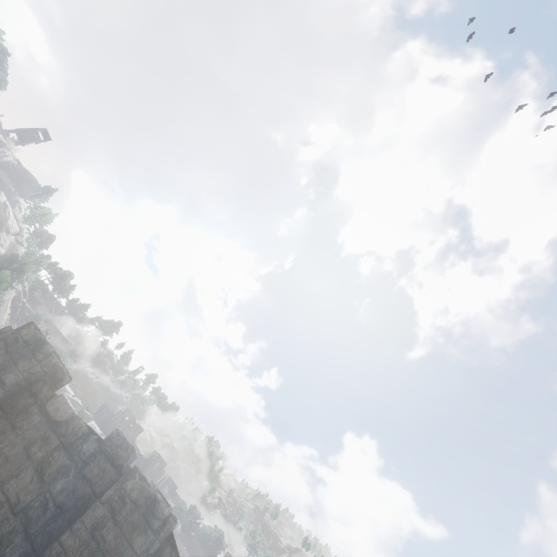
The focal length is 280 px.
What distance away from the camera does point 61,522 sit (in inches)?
192

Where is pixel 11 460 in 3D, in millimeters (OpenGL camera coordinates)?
(-5010, -3424, -5230)

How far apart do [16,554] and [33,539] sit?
0.24 metres

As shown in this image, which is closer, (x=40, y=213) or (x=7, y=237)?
(x=7, y=237)

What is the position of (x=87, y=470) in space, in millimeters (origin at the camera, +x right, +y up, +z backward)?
(-3719, -3736, -5422)

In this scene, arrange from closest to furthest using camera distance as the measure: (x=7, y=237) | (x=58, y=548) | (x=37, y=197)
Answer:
(x=58, y=548), (x=7, y=237), (x=37, y=197)

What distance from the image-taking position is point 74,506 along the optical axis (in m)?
5.04

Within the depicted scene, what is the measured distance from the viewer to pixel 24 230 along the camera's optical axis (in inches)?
2420

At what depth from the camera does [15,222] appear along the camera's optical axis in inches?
2101

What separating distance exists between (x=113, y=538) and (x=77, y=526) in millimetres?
623

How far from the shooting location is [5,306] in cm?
5497

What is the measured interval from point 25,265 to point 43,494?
53.8 metres

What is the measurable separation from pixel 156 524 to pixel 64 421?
9.32 feet

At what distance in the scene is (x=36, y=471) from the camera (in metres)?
5.23

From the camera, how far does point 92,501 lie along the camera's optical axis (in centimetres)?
515

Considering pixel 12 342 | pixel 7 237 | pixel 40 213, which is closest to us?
pixel 12 342

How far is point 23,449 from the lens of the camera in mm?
5383

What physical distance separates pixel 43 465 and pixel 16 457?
21.0 inches

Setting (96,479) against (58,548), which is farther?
(96,479)

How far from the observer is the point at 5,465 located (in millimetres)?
5172

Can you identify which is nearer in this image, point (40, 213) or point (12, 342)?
point (12, 342)

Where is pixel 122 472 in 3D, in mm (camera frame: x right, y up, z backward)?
(-3107, -3851, -5539)

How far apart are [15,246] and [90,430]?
72.9 meters
